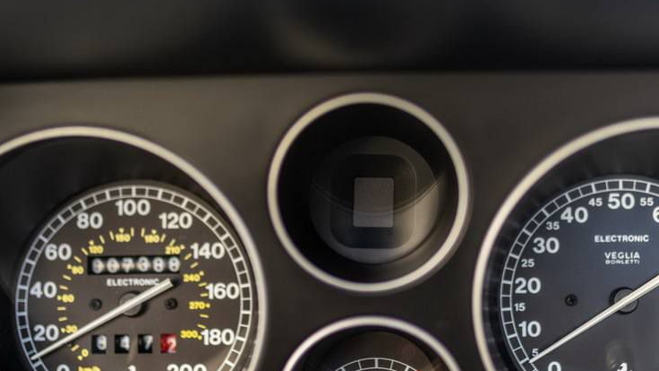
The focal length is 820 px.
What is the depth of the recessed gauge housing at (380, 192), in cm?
28.3
